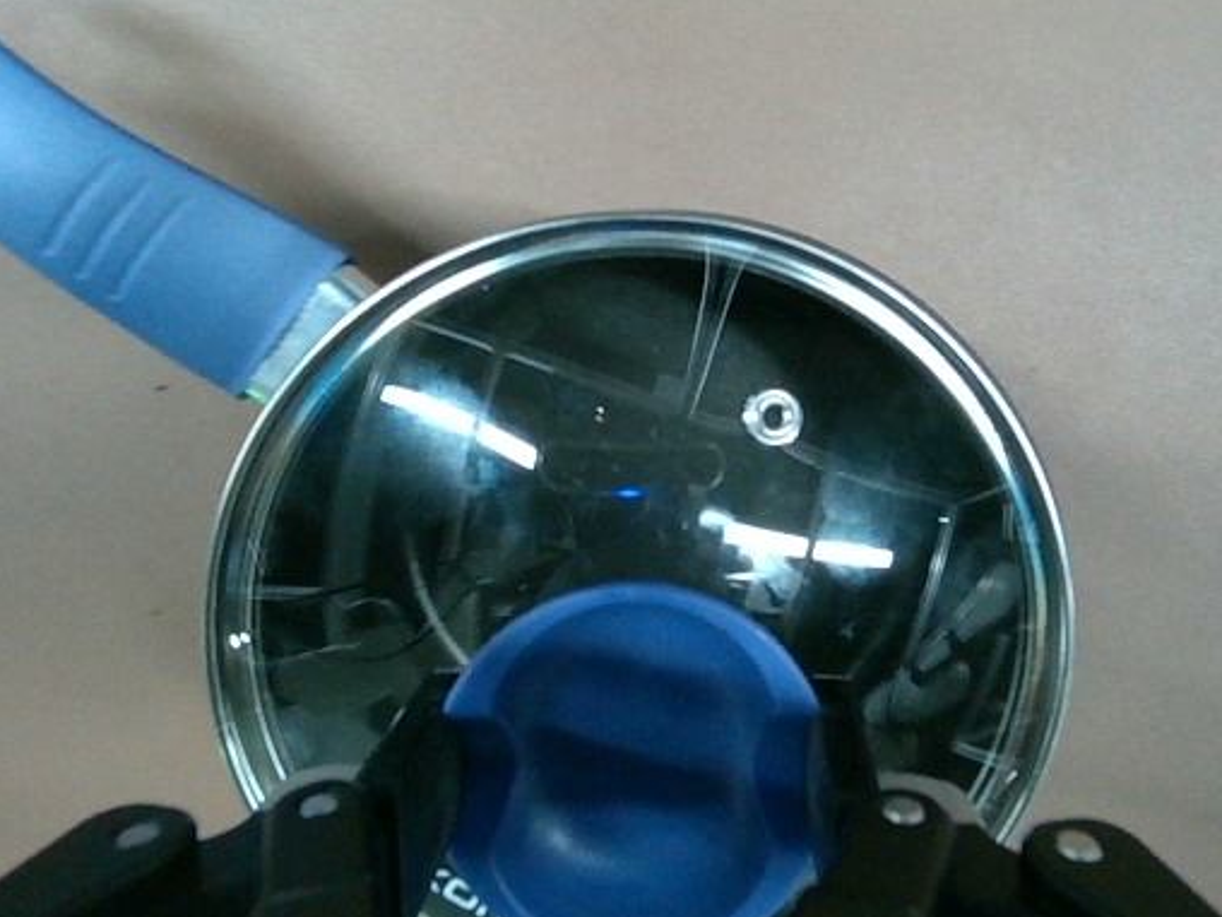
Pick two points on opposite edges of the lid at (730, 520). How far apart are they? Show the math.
Physical span ≈ 16.0 cm
Endpoints: (226, 499), (1060, 534)
Apparent span = √((1060 − 226)² + (534 − 499)²) = 835 px
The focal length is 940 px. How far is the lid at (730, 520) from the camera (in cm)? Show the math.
Depth = focal length × physical span / apparent span = 940 × 16.0 / 835 = 18.0 cm
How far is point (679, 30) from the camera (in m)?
0.25
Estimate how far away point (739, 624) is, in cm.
14.5
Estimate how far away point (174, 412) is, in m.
0.26
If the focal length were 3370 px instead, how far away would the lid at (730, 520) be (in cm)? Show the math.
Depth = focal length × physical span / apparent span = 3370 × 16.0 / 835 = 64.6 cm
